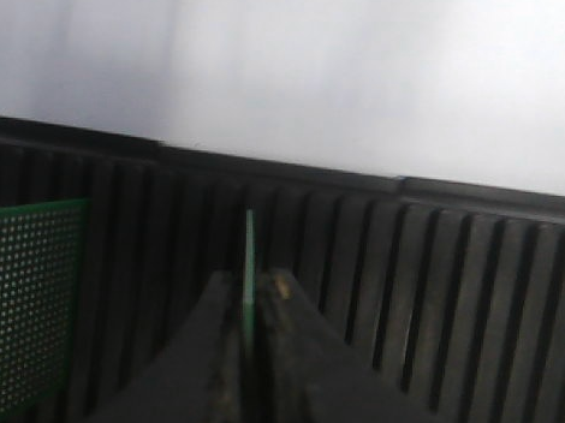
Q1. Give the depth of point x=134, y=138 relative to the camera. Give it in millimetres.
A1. 209 millimetres

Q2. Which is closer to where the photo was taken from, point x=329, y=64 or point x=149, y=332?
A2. point x=149, y=332

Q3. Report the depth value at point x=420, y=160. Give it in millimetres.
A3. 211 millimetres

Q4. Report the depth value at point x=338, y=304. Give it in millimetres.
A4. 180 millimetres

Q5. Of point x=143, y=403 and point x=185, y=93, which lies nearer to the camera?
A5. point x=143, y=403

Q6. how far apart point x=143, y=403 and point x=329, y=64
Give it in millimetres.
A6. 162 millimetres

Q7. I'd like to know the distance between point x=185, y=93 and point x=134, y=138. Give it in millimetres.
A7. 25 millimetres

